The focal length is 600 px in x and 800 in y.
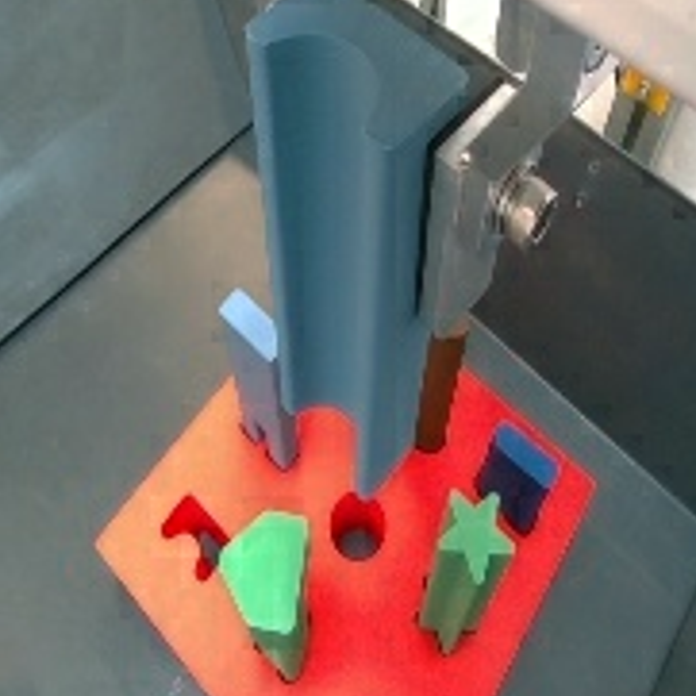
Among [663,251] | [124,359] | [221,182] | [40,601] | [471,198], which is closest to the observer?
[471,198]

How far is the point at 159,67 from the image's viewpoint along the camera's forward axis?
555 mm

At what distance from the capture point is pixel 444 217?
0.115 m

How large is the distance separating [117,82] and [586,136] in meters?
0.398

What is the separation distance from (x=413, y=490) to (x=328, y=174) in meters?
0.279

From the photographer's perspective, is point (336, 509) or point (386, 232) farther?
point (336, 509)

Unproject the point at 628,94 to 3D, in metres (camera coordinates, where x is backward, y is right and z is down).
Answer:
(-0.414, 0.196, -0.133)

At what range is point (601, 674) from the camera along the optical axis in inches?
15.33

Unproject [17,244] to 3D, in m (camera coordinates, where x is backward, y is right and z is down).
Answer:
(-0.496, -0.274, -0.065)

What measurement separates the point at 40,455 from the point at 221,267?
183 mm

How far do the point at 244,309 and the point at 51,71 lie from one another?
1.027 ft

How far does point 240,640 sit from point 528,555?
17.9cm

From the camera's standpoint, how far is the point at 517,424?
1.340 ft

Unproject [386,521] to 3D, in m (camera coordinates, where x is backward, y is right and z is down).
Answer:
(-0.383, 0.025, 0.083)

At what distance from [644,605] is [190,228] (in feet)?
1.417

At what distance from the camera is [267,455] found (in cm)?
39.8

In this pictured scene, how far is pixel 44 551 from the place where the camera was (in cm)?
42.4

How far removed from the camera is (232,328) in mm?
326

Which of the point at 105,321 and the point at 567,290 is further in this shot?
the point at 105,321

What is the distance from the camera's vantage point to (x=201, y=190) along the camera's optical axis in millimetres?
569

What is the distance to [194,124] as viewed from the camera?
1.881ft

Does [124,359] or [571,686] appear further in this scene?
[124,359]

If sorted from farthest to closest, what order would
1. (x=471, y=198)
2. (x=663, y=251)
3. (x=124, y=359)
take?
(x=124, y=359)
(x=663, y=251)
(x=471, y=198)
